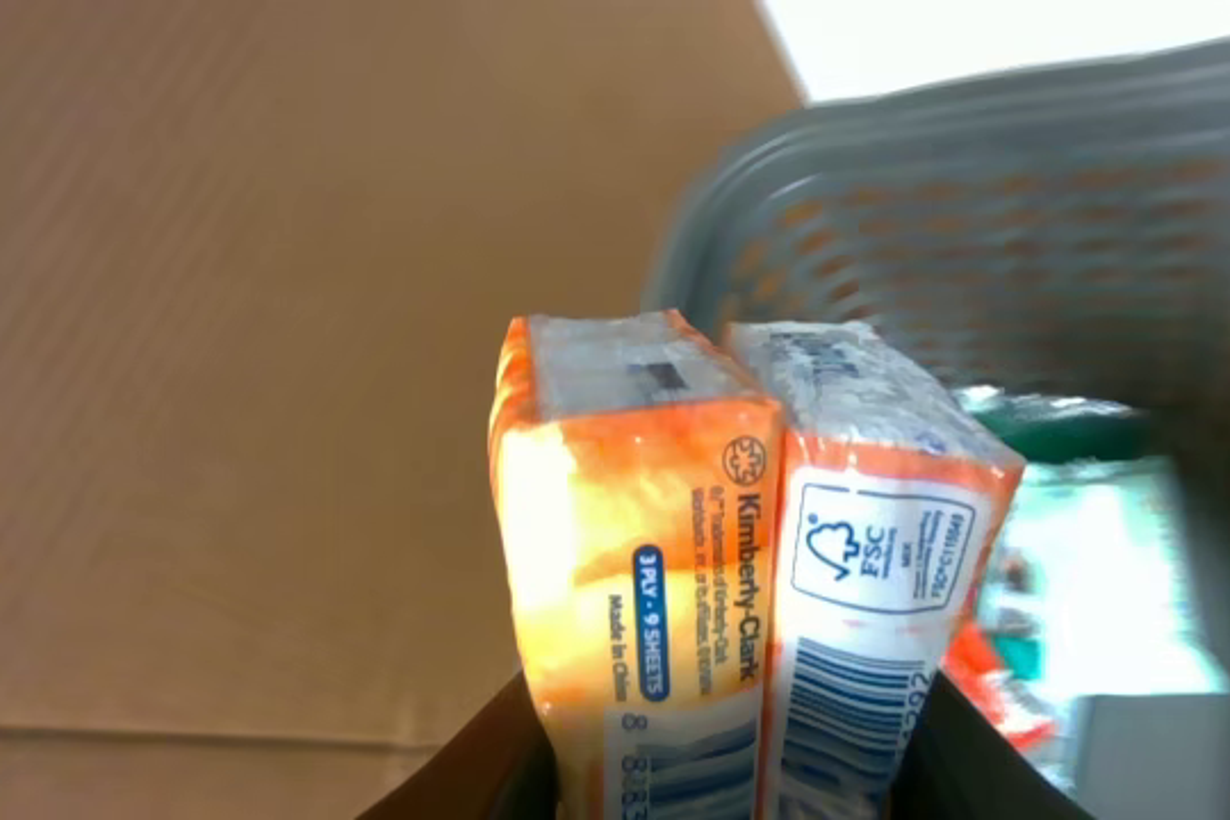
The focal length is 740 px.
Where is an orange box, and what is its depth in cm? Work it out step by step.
Location: (634, 422)
Opposite edges: (509, 564), (771, 564)
Size in the image = 771 - 509 = 262 px
Physical size ~ 2.3 cm
Distance = focal length * physical size / size in the image = 740 * 2.3 / 262 = 6.5 cm
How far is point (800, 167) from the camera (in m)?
0.363
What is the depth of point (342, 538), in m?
0.324
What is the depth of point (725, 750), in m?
0.071
